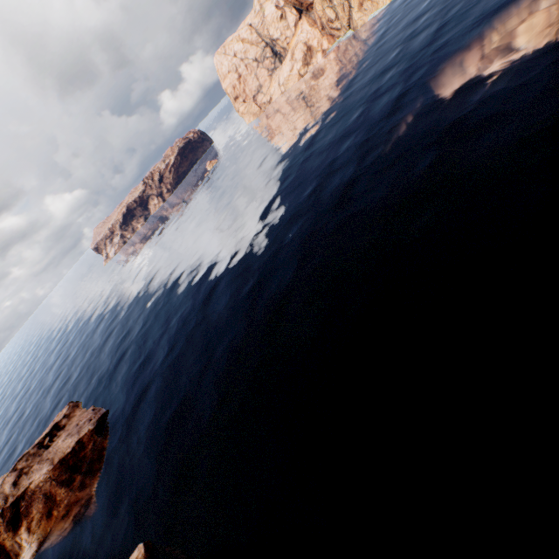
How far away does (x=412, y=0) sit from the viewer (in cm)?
7475

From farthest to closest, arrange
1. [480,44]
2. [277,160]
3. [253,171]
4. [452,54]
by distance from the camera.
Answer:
[253,171]
[277,160]
[452,54]
[480,44]

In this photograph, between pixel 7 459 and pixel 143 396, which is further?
pixel 7 459

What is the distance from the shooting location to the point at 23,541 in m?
38.6

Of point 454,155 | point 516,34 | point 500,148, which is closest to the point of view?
point 500,148

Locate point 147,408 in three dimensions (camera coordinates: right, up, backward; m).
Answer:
(-19.84, -19.32, -41.91)

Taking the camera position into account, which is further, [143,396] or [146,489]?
[143,396]

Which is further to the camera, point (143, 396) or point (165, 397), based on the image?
point (143, 396)

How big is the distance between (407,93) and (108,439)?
7390 centimetres

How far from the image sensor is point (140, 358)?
54.2 meters

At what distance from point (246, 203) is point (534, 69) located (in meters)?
51.0

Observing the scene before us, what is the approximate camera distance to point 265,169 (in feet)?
236

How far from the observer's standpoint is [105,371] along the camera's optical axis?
6244 centimetres

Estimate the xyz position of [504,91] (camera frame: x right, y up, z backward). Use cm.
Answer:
(2541, 2127, -3158)

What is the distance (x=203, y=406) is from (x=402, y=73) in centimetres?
6501

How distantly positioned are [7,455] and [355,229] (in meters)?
104

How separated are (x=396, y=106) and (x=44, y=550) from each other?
273 ft

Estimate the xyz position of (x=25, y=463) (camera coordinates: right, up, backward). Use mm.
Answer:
(-41192, -29848, -45375)

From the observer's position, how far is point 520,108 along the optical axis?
93.9 feet

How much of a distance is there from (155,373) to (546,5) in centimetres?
7552

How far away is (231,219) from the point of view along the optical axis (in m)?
66.6

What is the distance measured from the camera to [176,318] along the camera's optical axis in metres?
54.0

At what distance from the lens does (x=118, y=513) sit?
3256 centimetres
